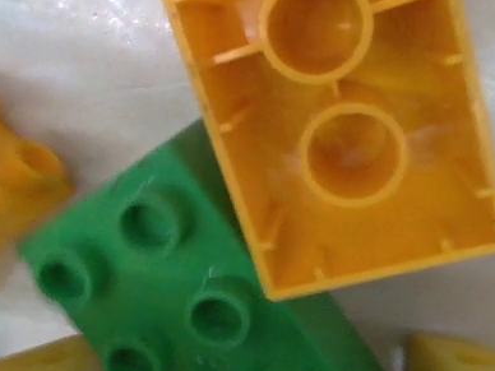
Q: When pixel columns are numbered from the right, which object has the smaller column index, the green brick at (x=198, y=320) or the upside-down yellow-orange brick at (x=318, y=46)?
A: the upside-down yellow-orange brick
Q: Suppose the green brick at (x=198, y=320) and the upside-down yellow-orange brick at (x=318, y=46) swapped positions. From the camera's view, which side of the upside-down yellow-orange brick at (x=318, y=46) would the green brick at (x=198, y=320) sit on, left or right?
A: right
